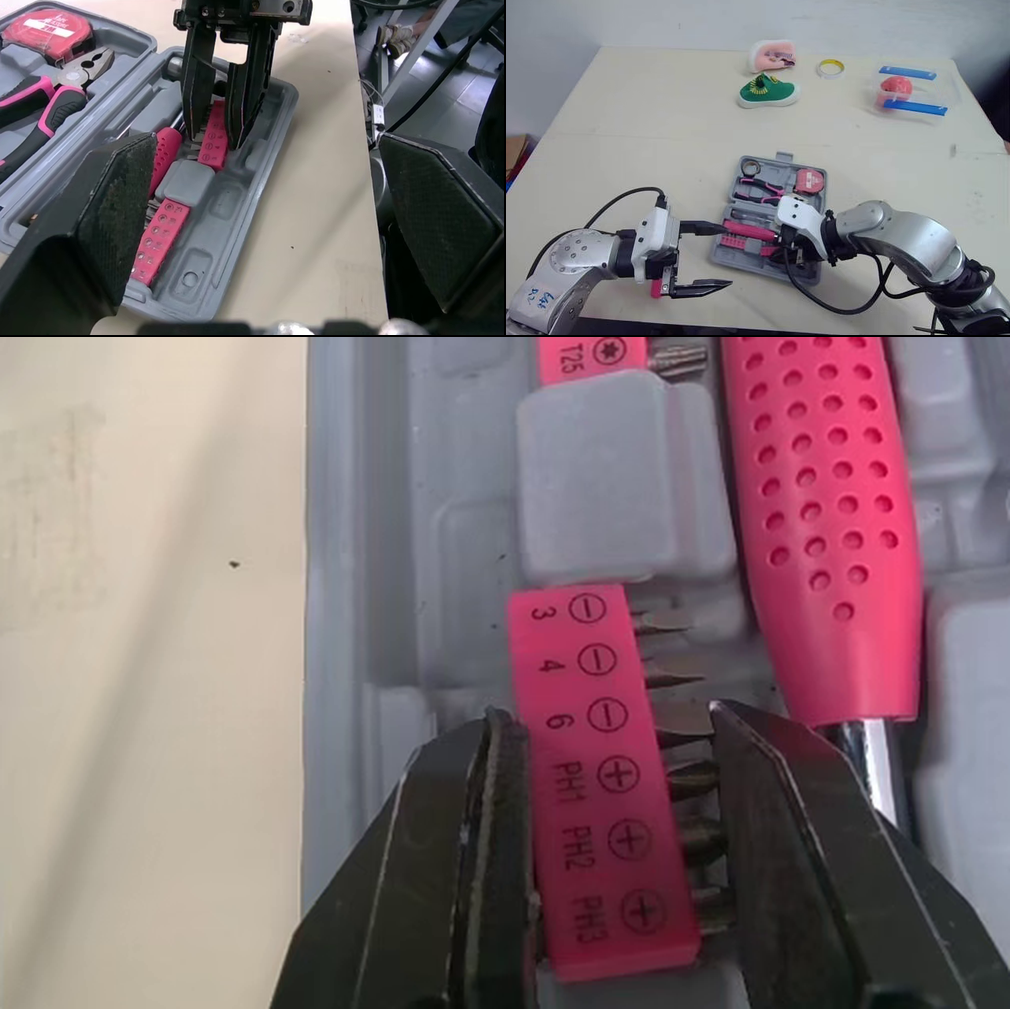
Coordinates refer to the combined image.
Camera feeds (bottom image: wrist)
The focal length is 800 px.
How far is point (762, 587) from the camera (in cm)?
10.3
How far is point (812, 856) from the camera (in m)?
0.07
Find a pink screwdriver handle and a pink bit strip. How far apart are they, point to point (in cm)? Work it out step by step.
Pink screwdriver handle: pixel (798, 451), depth ≈ 10.3 cm
Pink bit strip: pixel (600, 858), depth ≈ 8.9 cm
Offset across the image ≈ 5.6 cm
Depth offset = 10.3 - 8.9 = 1.4 cm
Distance = sqrt(offset across the image^2 + depth offset^2) = sqrt(5.6^2 + 1.4^2) = 5.8 cm
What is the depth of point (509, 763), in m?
0.08
